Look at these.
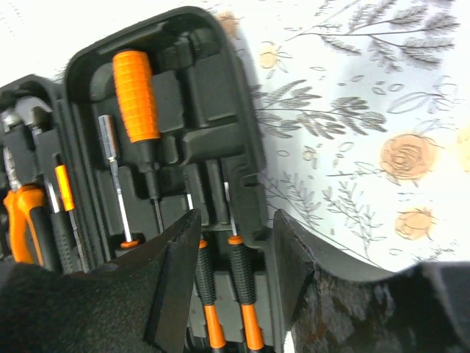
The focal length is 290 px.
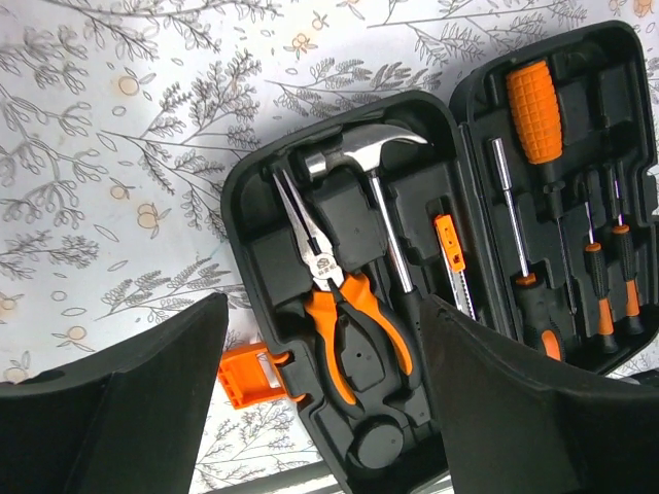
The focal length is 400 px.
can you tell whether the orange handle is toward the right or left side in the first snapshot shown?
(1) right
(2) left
2

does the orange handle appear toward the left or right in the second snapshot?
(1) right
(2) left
1

